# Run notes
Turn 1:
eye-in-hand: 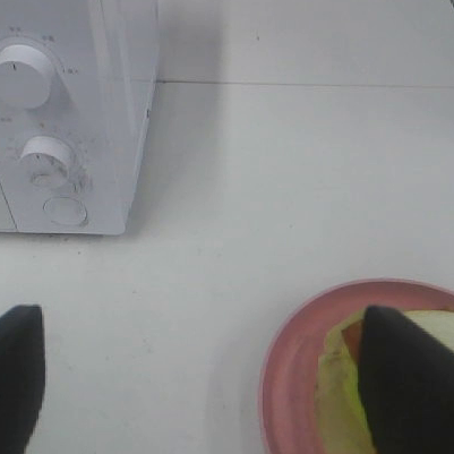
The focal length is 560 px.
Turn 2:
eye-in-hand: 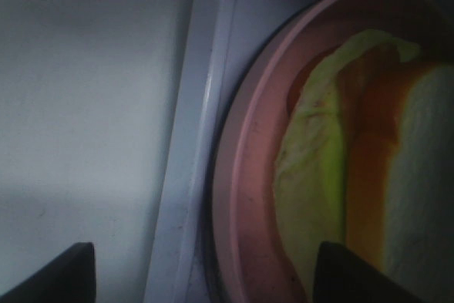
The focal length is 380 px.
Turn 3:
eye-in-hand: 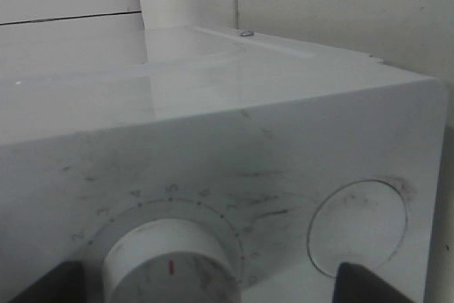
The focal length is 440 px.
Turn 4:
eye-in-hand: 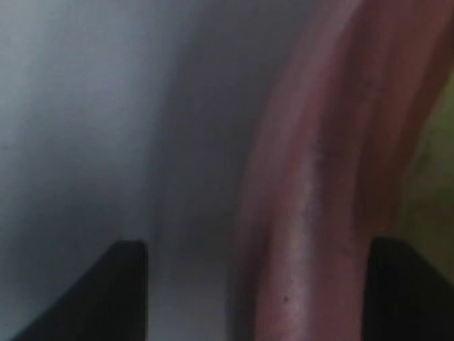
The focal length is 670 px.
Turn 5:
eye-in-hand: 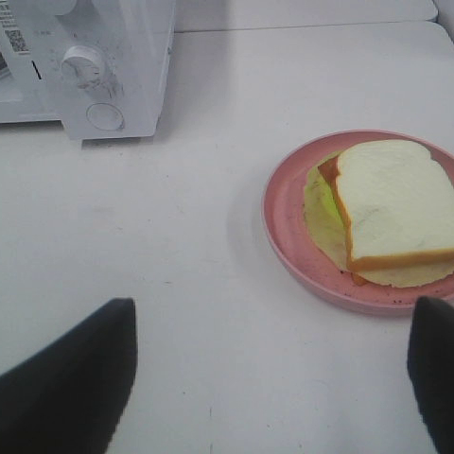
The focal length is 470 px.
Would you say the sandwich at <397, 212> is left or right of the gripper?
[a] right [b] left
[a]
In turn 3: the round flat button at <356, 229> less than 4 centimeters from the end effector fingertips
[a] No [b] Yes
[a]
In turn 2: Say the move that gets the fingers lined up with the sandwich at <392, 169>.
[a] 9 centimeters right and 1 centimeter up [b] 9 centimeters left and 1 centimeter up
[a]
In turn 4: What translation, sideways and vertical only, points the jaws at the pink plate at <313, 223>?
1 centimeter right and 0 centimeters up
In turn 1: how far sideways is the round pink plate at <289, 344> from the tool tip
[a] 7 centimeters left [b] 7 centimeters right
[b]
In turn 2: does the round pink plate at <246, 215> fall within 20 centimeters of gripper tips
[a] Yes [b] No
[a]
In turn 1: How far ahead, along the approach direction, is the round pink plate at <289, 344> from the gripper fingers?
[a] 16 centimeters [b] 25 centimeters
[b]
